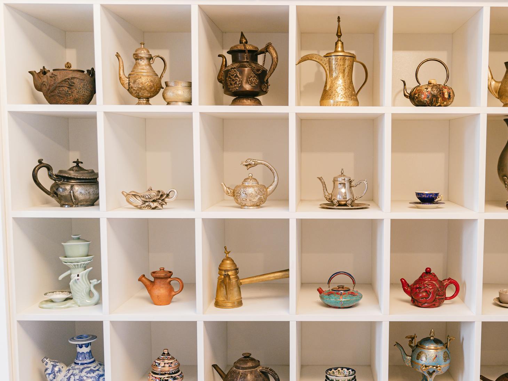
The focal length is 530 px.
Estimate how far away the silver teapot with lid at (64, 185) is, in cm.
180.1
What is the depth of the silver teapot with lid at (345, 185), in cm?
186.7
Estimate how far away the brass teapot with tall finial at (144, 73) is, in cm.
181.8
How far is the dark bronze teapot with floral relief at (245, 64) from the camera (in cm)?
182.4
